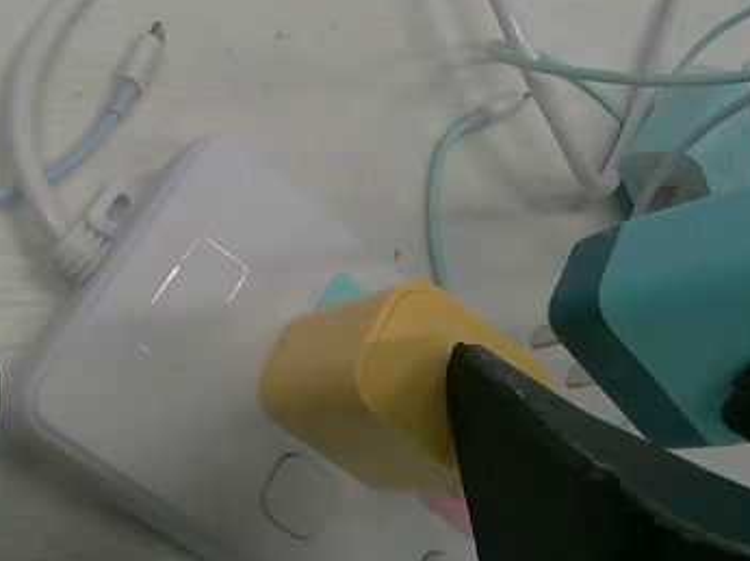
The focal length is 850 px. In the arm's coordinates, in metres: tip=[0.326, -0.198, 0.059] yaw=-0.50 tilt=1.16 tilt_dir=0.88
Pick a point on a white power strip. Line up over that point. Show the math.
White power strip: at (137, 393)
Spot straight below the gripper: (175, 380)
Offset right in the image ≈ -0.008 m
Offset up in the image ≈ -0.002 m
Image right, in the arm's axes = (cos(yaw), sin(yaw)) = (cos(-0.50), sin(-0.50)) = (0.878, -0.479)
Image up, in the arm's axes = (-sin(yaw), cos(yaw)) = (0.479, 0.878)
Move = offset right × image right + offset up × image up = -0.008 × (0.878, -0.479) + (-0.002) × (0.479, 0.878) = (-0.008, 0.002) m
Target = tip + move = (0.326, -0.198) + (-0.008, 0.002) = (0.318, -0.196) m
Distance to move = √((-0.008)² + 0.002²) = 0.008 m
Lined up to begin with (within 0.02 m)? 0.008 < 0.02, so yes
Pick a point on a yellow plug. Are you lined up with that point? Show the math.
Yellow plug: at (354, 371)
Spot straight below the gripper: (175, 380)
Offset right in the image ≈ 0.019 m
Offset up in the image ≈ -0.001 m
Image right, in the arm's axes = (cos(yaw), sin(yaw)) = (cos(-0.50), sin(-0.50)) = (0.878, -0.479)
Image up, in the arm's axes = (-sin(yaw), cos(yaw)) = (0.479, 0.878)
Move = offset right × image right + offset up × image up = 0.019 × (0.878, -0.479) + (-0.001) × (0.479, 0.878) = (0.016, -0.010) m
Target = tip + move = (0.326, -0.198) + (0.016, -0.010) = (0.342, -0.208) m
Distance to move = √(0.016² + (-0.010)²) = 0.019 m
Lined up (within 0.02 m)? 0.019 < 0.02, so yes
